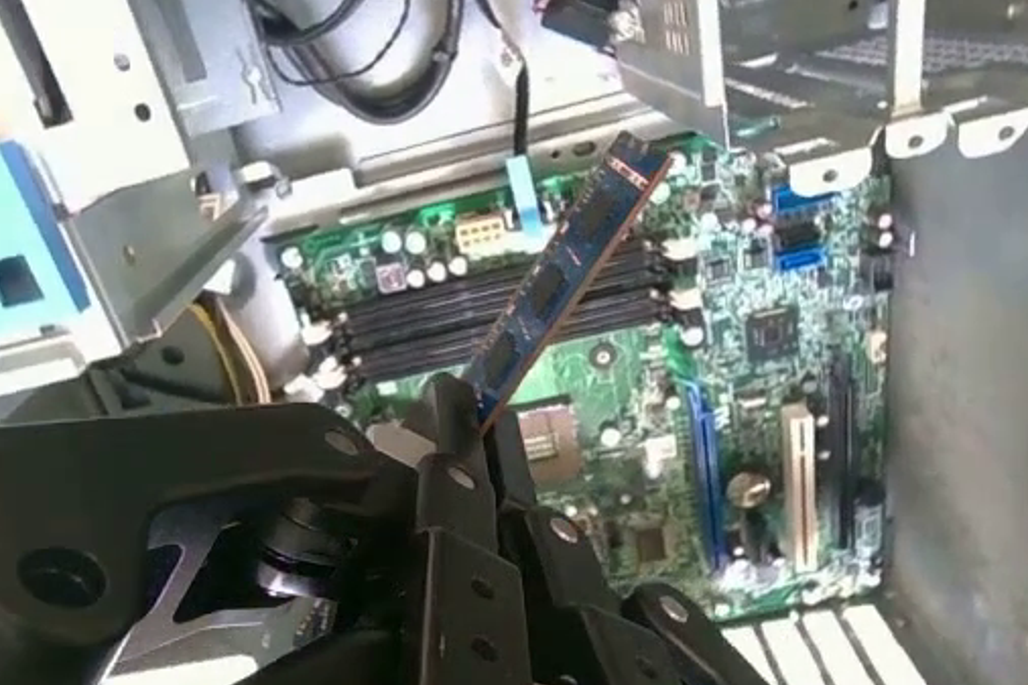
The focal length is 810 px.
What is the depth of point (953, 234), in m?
0.280
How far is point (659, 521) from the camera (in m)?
0.391
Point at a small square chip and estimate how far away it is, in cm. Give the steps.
Location: (771, 328)
Edges: (747, 337), (799, 331)
Apparent span = √((799 - 747)² + (337 - 331)²) = 52 px
Physical span ≈ 2.2 cm
Depth = focal length × physical span / apparent span = 810 × 2.2 / 52 = 34.3 cm
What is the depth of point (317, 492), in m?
0.104
